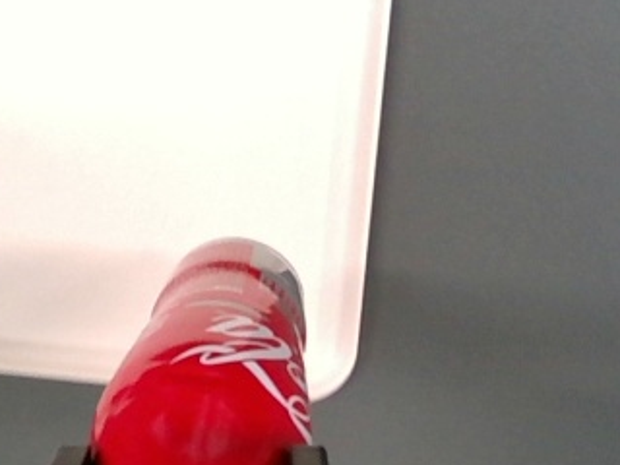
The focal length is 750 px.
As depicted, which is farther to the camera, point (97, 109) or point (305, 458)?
point (97, 109)

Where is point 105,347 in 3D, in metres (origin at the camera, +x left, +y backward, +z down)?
(0.127, -0.454, 0.072)

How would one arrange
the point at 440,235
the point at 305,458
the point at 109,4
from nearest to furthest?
1. the point at 305,458
2. the point at 109,4
3. the point at 440,235

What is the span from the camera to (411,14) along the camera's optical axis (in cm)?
41.8

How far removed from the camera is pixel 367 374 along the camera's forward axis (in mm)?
463

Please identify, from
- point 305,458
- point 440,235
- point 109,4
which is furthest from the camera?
point 440,235

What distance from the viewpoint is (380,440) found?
0.47 m

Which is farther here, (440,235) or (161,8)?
(440,235)

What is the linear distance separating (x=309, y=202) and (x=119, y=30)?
147 mm

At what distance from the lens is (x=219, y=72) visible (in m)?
0.42

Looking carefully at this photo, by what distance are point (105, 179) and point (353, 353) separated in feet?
0.59

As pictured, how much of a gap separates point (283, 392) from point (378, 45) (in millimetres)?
290

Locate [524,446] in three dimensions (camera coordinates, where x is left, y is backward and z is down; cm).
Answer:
(-13.0, -47.4, 13.1)

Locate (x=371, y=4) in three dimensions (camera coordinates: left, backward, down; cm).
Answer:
(-3.2, -41.3, -12.5)

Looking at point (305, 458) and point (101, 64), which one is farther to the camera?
point (101, 64)

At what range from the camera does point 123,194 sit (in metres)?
0.43

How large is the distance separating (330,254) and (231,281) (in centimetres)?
21.8

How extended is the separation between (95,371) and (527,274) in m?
0.27

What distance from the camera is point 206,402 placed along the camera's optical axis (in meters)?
0.15

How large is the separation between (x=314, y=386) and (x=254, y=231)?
0.10 metres

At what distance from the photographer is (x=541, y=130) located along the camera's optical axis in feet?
1.42

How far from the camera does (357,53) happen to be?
0.42 metres

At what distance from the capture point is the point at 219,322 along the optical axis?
0.607 ft
